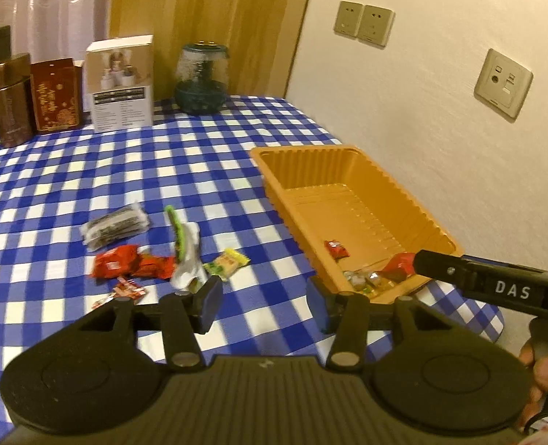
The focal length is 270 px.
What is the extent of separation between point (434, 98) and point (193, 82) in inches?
19.16

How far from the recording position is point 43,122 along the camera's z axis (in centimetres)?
40.4

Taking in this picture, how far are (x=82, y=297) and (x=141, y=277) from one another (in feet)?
0.243

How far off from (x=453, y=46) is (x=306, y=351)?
508 millimetres

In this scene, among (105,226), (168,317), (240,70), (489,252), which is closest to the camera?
(168,317)

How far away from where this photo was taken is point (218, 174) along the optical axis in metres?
0.436

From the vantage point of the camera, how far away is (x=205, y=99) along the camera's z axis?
55.6 cm

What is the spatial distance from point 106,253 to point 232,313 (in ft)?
0.494

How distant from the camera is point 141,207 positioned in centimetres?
34.7

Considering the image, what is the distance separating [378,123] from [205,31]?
1.538 feet

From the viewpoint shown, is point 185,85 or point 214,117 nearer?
point 185,85

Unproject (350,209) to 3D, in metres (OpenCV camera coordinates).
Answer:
(0.125, -0.020, 0.432)

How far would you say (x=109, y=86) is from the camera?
1.354 ft

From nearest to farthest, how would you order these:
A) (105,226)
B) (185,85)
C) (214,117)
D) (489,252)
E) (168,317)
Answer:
(168,317)
(105,226)
(489,252)
(185,85)
(214,117)

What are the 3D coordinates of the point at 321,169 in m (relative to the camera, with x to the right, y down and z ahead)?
(0.081, -0.089, 0.449)

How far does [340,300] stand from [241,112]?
24.71 inches

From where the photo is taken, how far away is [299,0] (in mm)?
560

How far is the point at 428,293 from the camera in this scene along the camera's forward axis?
32.9 cm

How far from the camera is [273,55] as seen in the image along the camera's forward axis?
0.666 metres

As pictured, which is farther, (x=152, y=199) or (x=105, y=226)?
(x=152, y=199)

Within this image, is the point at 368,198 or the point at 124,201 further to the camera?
the point at 368,198

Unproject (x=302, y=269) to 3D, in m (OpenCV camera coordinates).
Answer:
(0.035, 0.057, 0.327)

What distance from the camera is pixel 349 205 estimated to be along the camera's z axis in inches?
17.44
